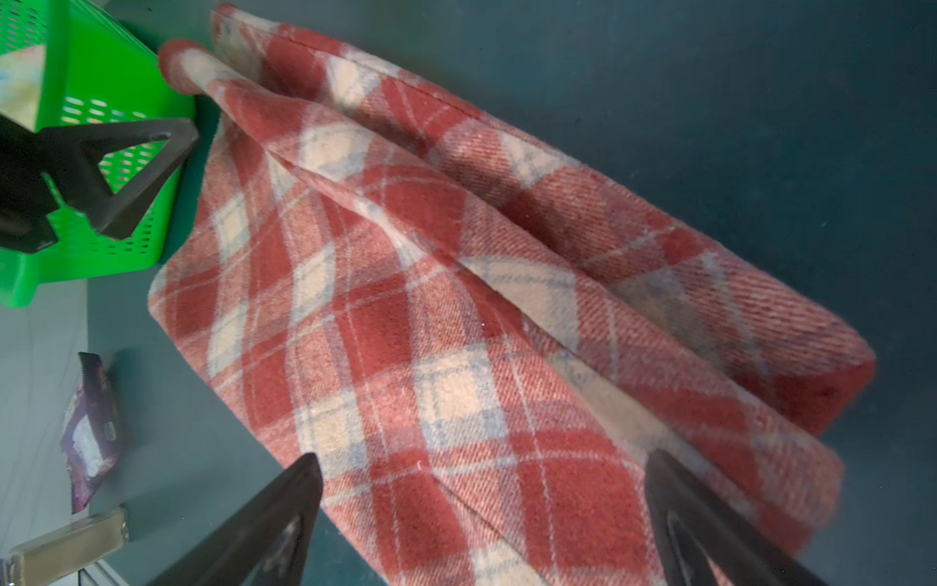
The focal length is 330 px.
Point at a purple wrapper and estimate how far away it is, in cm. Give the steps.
Pixel: (90, 431)
Endpoints: (85, 353), (93, 495)
Size in the image = sqrt((93 - 85)^2 + (495 - 353)^2) = 142 px
True size ≈ 17.3 cm
Distance from the camera = focal length * true size / size in the image = 330 * 17.3 / 142 = 40.2 cm
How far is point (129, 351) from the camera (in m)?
0.413
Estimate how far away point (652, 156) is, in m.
0.142
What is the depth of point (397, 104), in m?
0.176
